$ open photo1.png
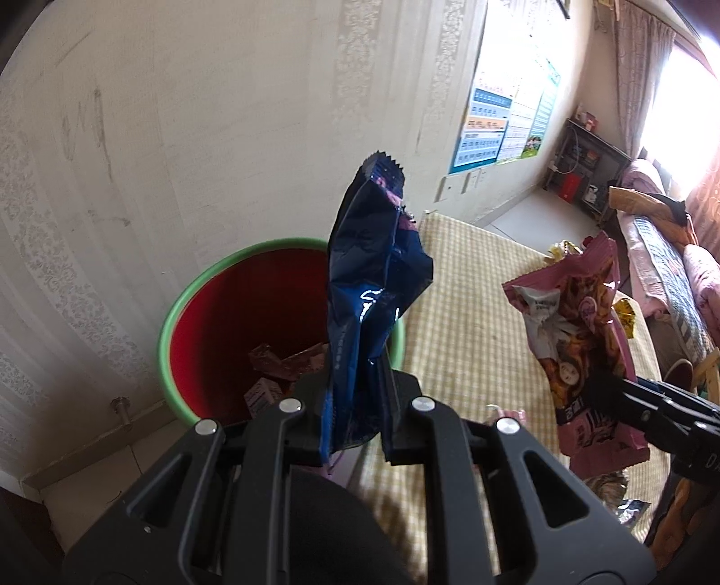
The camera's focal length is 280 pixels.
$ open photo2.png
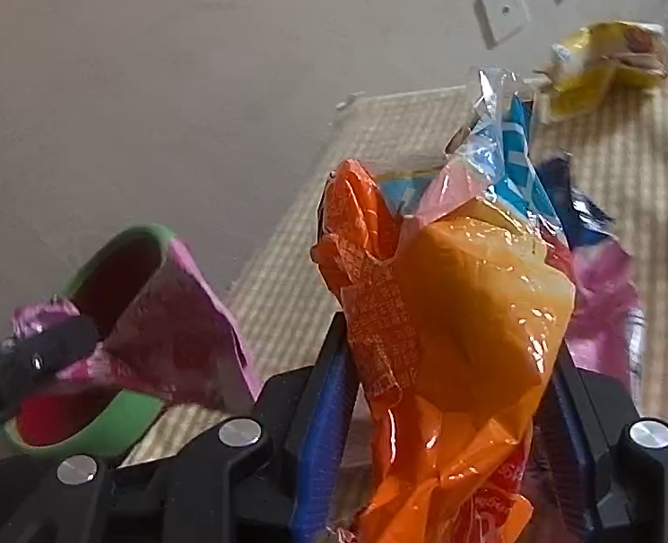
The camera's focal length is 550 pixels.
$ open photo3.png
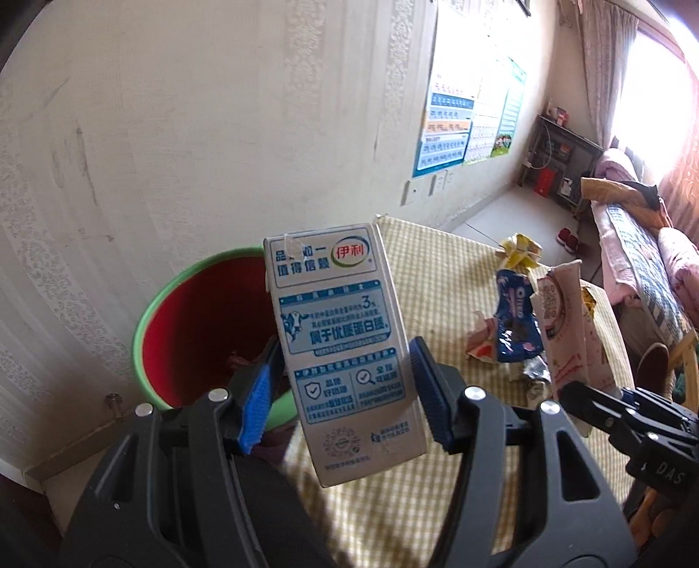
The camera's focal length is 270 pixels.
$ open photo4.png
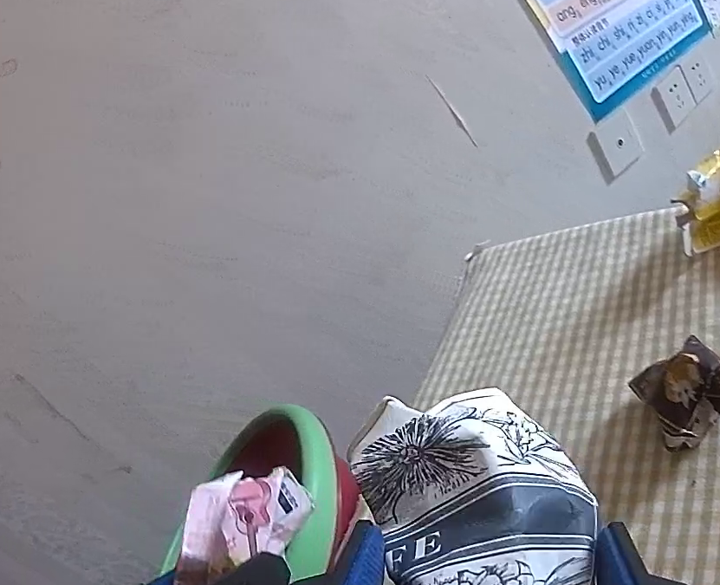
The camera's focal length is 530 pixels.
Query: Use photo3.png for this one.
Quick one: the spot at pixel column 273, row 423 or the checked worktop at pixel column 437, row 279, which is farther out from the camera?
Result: the checked worktop at pixel column 437, row 279
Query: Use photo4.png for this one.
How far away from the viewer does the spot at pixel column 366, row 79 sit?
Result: 616 mm
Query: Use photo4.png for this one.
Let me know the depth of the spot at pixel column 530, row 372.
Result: 348 mm
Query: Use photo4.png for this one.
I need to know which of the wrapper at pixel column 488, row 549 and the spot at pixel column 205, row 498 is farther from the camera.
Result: the spot at pixel column 205, row 498
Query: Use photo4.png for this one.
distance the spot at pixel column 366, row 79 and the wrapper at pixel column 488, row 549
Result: 605 mm
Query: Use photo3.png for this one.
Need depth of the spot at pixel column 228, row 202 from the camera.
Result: 432 mm
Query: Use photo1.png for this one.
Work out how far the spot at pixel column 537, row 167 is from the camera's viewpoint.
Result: 1559 mm
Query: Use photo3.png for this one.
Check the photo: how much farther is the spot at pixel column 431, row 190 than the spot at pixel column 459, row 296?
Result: 573 mm
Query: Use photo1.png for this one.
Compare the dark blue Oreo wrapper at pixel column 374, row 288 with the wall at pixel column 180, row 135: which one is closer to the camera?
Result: the dark blue Oreo wrapper
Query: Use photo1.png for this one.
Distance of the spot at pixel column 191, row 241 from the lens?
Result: 364 mm
